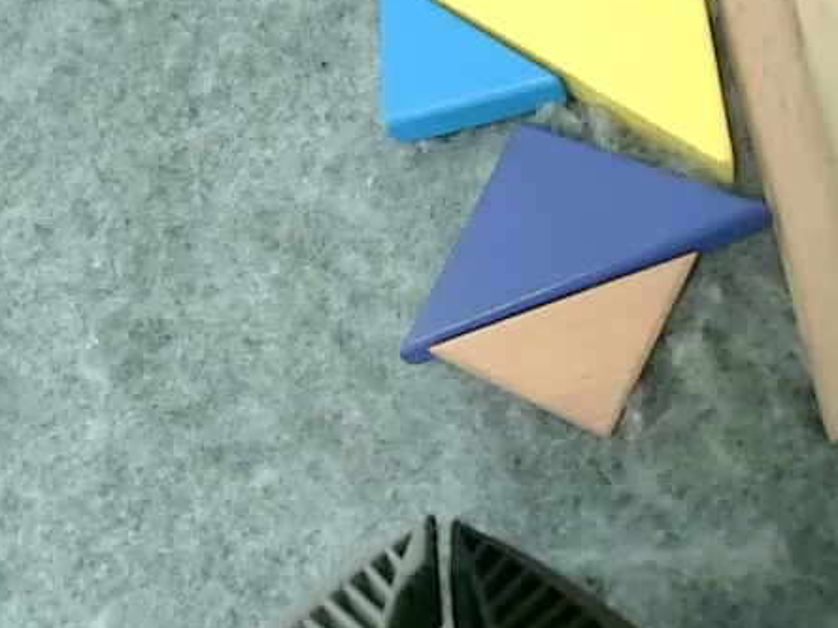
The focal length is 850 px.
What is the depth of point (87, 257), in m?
0.185
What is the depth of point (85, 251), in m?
0.185
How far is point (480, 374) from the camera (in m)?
0.149
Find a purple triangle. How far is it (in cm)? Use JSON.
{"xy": [569, 227], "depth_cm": 14.4}
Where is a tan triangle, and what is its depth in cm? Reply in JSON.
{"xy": [576, 349], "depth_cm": 14.1}
